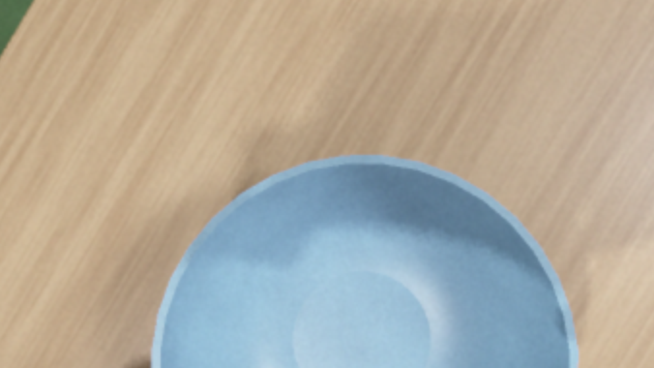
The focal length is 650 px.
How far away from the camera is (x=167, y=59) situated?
29.9cm

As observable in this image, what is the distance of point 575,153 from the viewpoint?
0.952ft

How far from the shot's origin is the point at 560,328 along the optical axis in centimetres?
23.5

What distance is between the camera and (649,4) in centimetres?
29.2

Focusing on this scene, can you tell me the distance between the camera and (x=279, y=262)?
0.281 m

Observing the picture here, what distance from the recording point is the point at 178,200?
296 millimetres

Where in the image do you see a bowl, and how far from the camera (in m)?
(364,365), 0.285 m

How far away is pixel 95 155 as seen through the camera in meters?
0.298
